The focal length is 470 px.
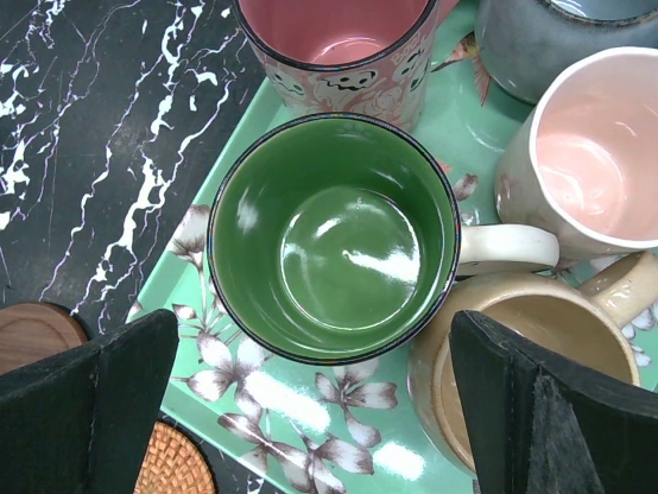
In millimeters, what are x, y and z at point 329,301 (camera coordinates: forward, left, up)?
(281, 0, -33)

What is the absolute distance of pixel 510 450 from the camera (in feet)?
0.326

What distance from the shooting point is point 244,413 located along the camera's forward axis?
0.954ft

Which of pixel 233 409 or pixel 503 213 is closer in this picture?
pixel 503 213

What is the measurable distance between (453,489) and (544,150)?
0.694ft

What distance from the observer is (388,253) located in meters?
0.281

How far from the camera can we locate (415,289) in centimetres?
27.9

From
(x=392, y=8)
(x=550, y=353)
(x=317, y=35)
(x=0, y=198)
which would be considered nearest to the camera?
(x=550, y=353)

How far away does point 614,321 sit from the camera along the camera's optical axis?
18.9 centimetres

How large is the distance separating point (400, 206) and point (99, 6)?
0.264 meters

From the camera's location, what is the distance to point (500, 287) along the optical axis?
0.199m

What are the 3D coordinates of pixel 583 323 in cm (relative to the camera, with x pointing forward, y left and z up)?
(20.1, -11.2, -3.4)

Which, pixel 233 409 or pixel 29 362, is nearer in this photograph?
pixel 233 409

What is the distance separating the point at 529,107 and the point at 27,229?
0.346 m

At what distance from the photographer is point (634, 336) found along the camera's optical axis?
0.268m

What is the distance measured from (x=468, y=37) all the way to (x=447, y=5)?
0.193 ft

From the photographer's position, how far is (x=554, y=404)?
0.080 meters

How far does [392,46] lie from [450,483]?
24.1 cm

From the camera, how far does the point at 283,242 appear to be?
0.927 ft

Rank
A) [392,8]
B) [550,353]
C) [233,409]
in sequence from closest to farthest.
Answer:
[550,353] → [392,8] → [233,409]

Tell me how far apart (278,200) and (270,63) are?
66 millimetres

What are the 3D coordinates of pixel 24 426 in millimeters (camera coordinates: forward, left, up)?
(73, 48, -29)

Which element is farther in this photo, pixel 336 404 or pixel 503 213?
pixel 336 404
